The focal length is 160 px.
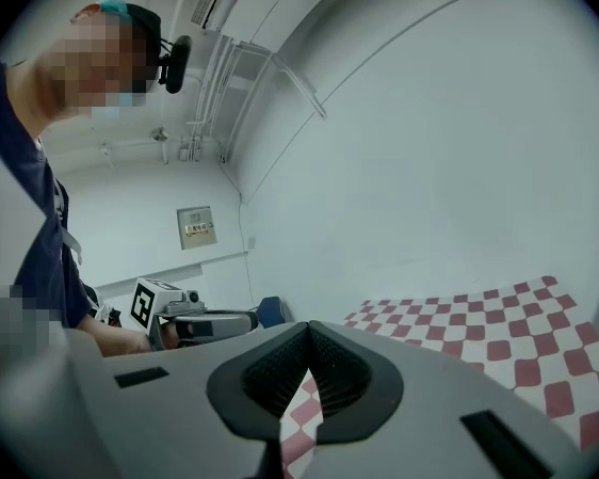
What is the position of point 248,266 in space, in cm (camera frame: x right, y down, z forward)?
(-72.9, 38.0, 224.7)

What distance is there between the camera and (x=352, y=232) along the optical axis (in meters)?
0.971

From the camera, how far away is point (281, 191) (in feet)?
4.912

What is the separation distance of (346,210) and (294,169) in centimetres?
63.2

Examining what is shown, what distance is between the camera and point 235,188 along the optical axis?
94.46 inches

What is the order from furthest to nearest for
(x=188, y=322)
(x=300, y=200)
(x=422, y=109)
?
1. (x=300, y=200)
2. (x=422, y=109)
3. (x=188, y=322)

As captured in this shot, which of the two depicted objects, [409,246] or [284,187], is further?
[284,187]

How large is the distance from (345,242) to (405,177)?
52.9cm

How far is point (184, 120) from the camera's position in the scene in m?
1.512

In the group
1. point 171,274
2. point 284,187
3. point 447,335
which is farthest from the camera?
point 171,274

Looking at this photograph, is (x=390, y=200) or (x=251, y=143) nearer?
(x=390, y=200)

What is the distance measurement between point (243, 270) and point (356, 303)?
169.1cm

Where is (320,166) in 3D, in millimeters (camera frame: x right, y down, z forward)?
(144, -518, 1083)

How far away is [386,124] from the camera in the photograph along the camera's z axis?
0.669m

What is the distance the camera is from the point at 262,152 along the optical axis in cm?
167.2

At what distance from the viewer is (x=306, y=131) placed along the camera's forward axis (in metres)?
1.124

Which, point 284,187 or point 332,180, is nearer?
point 332,180

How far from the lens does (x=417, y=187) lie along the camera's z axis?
2.067 feet

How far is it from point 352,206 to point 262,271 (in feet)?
5.274

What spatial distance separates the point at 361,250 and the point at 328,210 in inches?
14.04

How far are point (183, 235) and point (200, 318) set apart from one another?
2.206 meters

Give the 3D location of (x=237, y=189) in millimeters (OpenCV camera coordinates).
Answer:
(-989, -791, 2415)

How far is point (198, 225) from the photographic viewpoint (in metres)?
2.009
